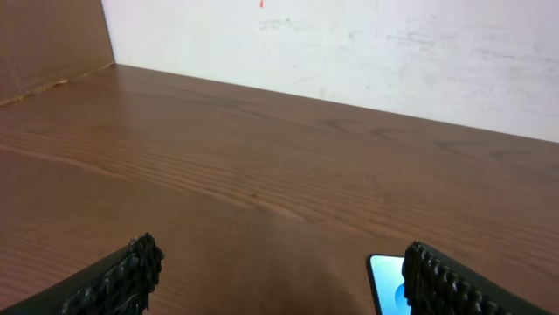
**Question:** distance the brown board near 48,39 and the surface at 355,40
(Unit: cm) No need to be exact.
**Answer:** Around 56 cm, point to point.

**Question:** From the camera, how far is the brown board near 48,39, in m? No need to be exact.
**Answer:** It's 0.51 m away.

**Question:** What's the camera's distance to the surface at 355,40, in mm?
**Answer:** Roughly 532 mm from the viewpoint.

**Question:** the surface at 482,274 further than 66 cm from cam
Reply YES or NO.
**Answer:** NO

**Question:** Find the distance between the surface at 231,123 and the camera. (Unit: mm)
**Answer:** That's 484 mm.

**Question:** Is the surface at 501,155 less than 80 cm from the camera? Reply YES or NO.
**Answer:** YES

